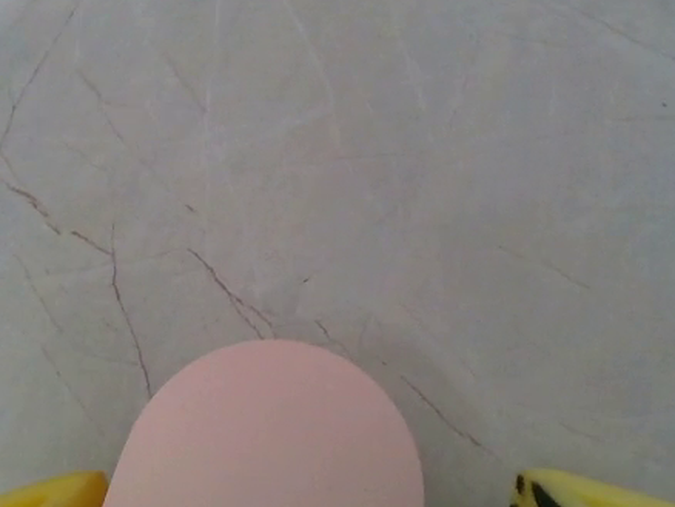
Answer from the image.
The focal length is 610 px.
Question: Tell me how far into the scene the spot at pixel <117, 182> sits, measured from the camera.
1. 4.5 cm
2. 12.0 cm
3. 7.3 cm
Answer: 2

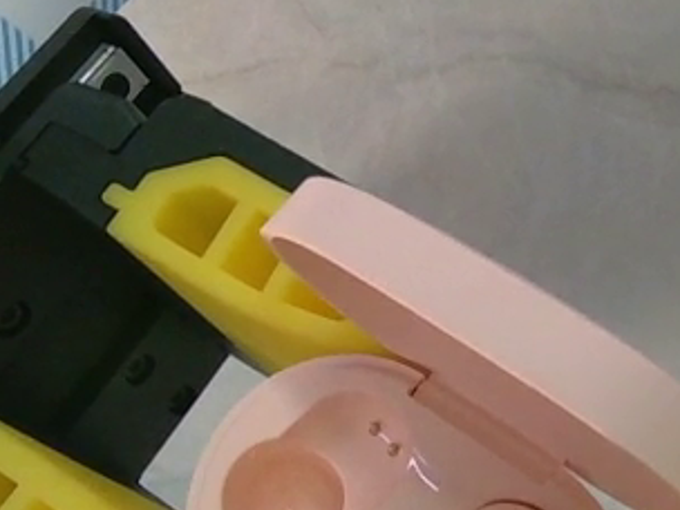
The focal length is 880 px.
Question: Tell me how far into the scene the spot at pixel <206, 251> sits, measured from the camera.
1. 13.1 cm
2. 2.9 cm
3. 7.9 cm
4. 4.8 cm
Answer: 1

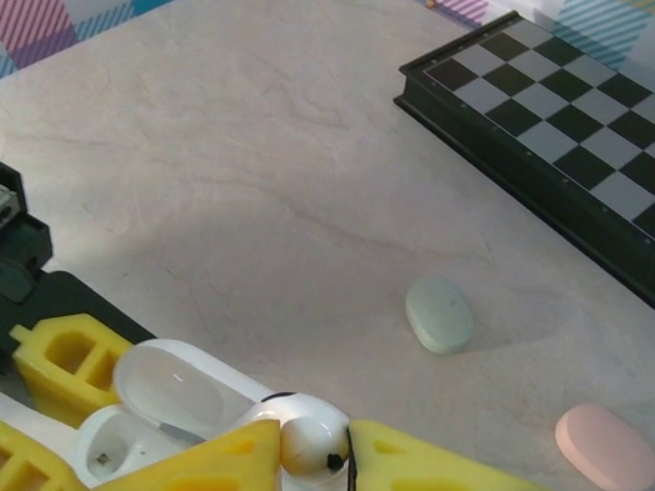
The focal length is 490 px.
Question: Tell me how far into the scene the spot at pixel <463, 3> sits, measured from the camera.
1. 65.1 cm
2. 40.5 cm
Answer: 1

